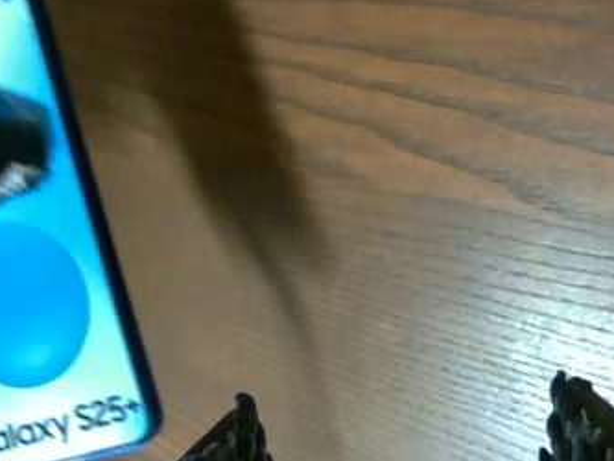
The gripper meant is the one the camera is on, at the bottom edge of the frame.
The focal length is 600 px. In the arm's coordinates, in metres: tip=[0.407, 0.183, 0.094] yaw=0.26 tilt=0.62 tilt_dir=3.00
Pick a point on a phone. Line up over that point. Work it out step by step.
Phone: at (28, 253)
Spot straight below the gripper: (581, 288)
Offset right in the picture: about -0.151 m
Offset up in the picture: about 0.008 m
Picture right, in the arm's axes = (cos(yaw), sin(yaw)) = (cos(0.26), sin(0.26)) = (0.966, 0.257)
Picture up, in the arm's axes = (-sin(yaw), cos(yaw)) = (-0.257, 0.966)
Move = offset right * picture right + offset up * picture up = -0.151 * (0.966, 0.257) + 0.008 * (-0.257, 0.966) = (-0.148, -0.031) m
New position = tip + move = (0.407, 0.183) + (-0.148, -0.031) = (0.259, 0.152) m
Distance to move = sqrt((-0.148)^2 + (-0.031)^2) = 0.151 m
Already lined up (within 0.02 m)? 0.151 >= 0.02, so no
